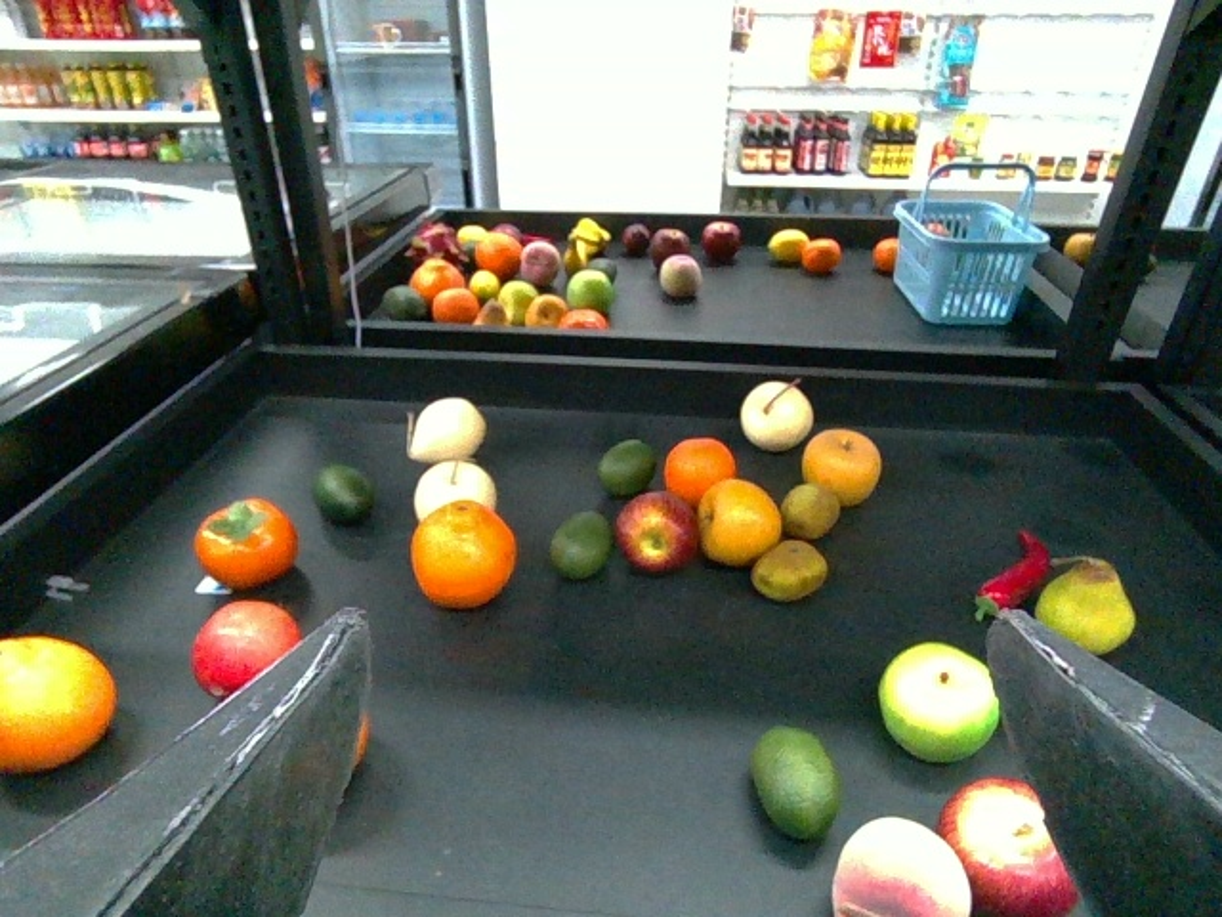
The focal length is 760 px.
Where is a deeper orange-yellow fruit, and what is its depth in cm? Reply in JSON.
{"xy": [736, 514], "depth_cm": 74.0}
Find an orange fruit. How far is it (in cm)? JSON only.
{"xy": [58, 688], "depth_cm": 53.6}
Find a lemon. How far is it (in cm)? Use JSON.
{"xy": [787, 243], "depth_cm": 166.6}
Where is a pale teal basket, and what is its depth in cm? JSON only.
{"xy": [965, 276], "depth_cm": 134.3}
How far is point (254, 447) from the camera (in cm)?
97.2
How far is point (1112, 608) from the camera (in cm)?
63.1
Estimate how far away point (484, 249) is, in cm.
158.5
